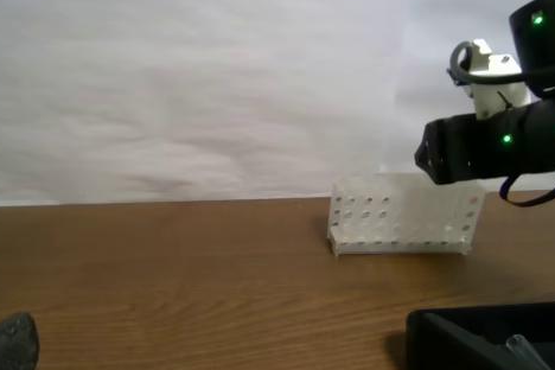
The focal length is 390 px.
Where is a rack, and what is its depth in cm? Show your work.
Location: (402, 222)
Endpoints: (329, 214), (479, 214)
Apparent size = 479 − 329 = 150 px
Real size ≈ 18.5 cm
Depth = focal length × real size ÷ apparent size = 390 × 18.5 ÷ 150 = 48.1 cm
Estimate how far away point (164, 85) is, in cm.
58.4
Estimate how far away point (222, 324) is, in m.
0.40
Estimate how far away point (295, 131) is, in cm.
62.2
